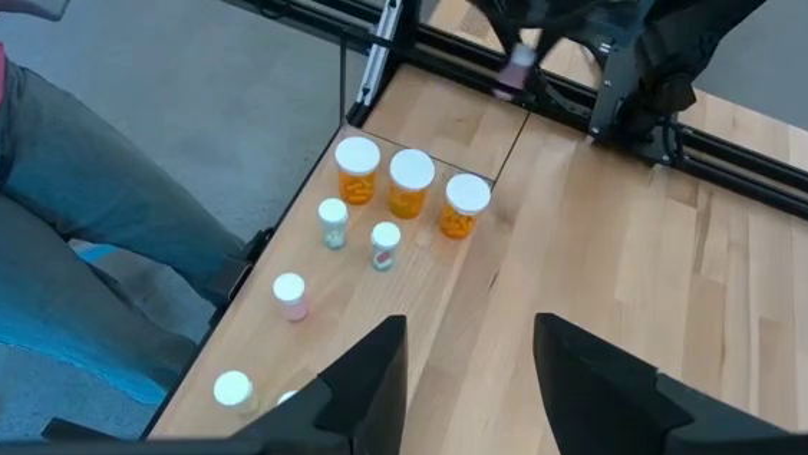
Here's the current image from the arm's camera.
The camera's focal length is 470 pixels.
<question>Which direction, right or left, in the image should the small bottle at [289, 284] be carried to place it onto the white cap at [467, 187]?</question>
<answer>Right</answer>
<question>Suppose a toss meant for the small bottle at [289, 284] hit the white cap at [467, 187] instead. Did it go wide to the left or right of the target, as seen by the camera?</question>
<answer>Right</answer>
